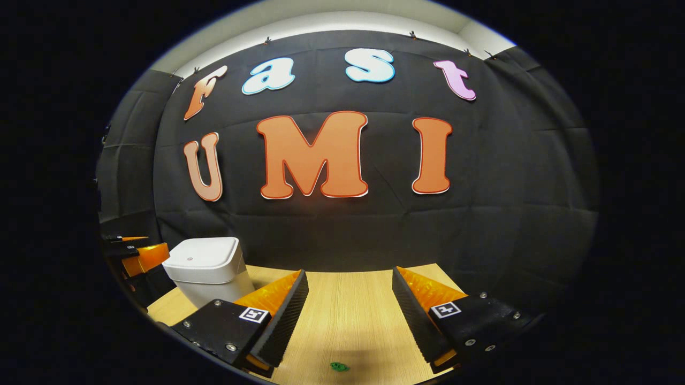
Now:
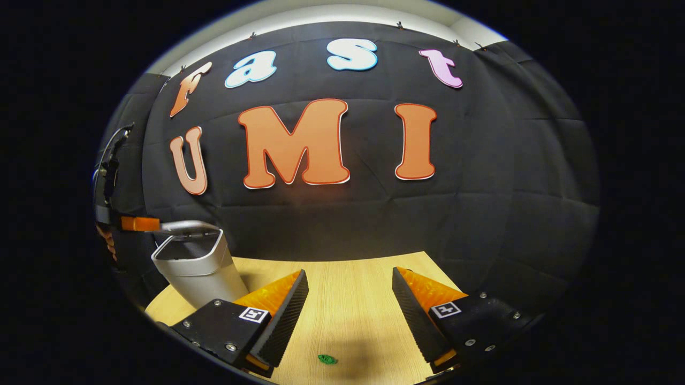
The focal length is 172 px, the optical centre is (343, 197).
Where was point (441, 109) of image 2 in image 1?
[457, 123]
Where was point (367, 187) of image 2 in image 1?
[384, 201]
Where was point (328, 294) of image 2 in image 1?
[341, 304]
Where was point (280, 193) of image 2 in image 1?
[297, 204]
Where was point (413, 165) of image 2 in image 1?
[430, 179]
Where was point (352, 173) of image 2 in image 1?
[371, 187]
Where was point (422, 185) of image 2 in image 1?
[437, 199]
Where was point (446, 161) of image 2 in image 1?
[461, 175]
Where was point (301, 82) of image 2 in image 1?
[320, 92]
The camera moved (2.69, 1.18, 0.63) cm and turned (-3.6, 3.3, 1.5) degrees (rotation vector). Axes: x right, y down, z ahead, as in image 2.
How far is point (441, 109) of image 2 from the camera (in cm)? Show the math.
Same point in image 1: (457, 123)
Lens distortion: too large to triangulate
Depth ≈ 51.0 cm
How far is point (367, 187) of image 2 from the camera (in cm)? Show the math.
Same point in image 1: (384, 201)
Lens distortion: small
Corrected for the turn = (384, 201) rotated by (3.6, -3.3, -1.5) degrees = (374, 189)
Parallax in x = 374 − 367 = 7 px, too small to triangulate
Depth ≈ 57.5 cm
